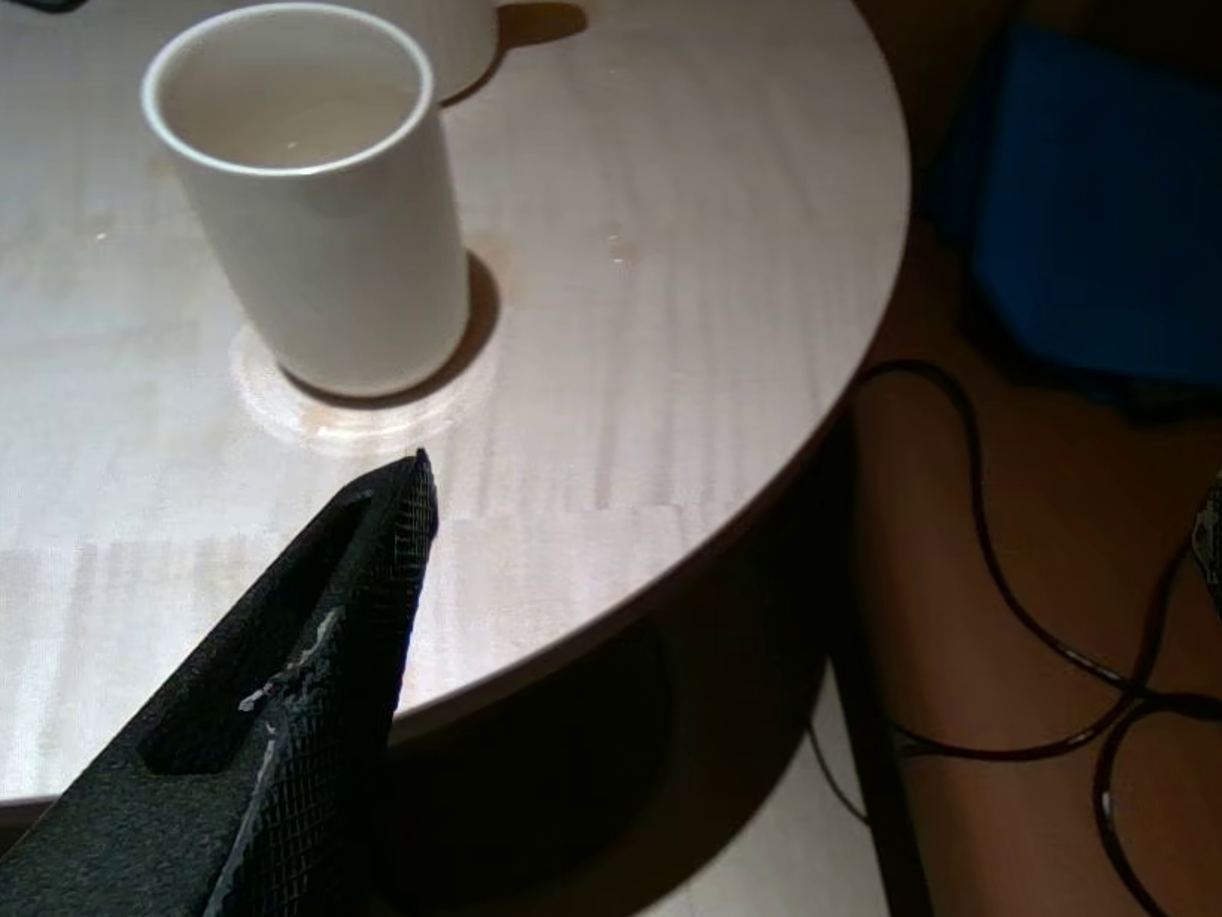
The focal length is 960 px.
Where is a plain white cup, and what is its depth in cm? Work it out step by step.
Position in the image: (292, 114)
Edge pixels: (215, 251), (443, 134)
Size in the image = sqrt((443 - 215)**2 + (251 - 134)**2) = 256 px
Real size ~ 7.0 cm
Depth = focal length * real size / size in the image = 960 * 7.0 / 256 = 26.2 cm
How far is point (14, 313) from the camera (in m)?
0.335
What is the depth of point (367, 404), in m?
0.328
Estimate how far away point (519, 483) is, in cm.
31.6
